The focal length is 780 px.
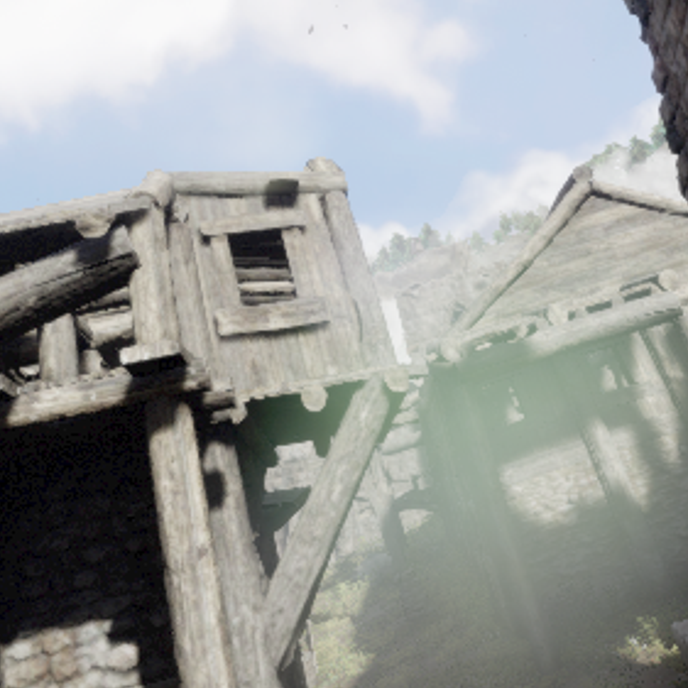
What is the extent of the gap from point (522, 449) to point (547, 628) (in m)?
3.87

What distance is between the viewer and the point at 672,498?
1683cm

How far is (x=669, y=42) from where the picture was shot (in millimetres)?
10380

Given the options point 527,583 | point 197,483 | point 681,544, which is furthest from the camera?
point 681,544

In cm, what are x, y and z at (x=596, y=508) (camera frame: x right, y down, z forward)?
(503, 310, 1691)

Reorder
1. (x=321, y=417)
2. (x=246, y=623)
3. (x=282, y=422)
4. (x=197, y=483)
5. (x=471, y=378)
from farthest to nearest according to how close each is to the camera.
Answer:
(x=471, y=378), (x=282, y=422), (x=321, y=417), (x=246, y=623), (x=197, y=483)

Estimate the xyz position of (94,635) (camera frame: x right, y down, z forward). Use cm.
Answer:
(-262, 292, 874)

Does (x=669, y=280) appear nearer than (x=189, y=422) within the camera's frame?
No

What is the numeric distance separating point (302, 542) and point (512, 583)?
670cm

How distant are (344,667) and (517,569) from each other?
8004 mm

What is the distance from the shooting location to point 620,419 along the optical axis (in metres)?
17.3

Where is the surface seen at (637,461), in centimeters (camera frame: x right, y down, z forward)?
(598, 222, 1705)

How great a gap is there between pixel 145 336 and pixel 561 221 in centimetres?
1311

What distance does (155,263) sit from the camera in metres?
7.42

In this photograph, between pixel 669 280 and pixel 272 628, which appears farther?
pixel 669 280

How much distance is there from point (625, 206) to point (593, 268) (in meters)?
1.67

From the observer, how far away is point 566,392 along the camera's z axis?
17.3 meters

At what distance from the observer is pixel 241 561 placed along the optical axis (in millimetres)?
8920

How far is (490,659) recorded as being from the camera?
16.6m

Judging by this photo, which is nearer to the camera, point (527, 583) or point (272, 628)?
point (272, 628)

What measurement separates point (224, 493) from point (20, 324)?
119 inches

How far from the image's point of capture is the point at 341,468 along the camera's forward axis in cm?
926

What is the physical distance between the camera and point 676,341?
1759 centimetres
